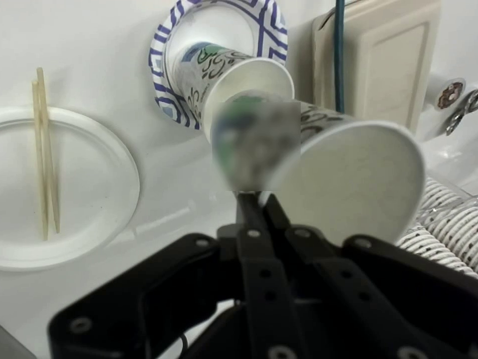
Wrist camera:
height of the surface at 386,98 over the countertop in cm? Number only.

6.9

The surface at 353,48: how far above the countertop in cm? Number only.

6.6

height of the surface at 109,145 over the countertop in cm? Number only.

1.6

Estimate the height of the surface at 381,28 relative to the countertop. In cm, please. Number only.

6.8

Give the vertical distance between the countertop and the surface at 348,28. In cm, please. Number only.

5.4

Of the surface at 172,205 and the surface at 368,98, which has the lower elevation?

surface at 172,205

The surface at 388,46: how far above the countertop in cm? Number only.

6.9

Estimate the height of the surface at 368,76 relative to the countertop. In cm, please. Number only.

7.1

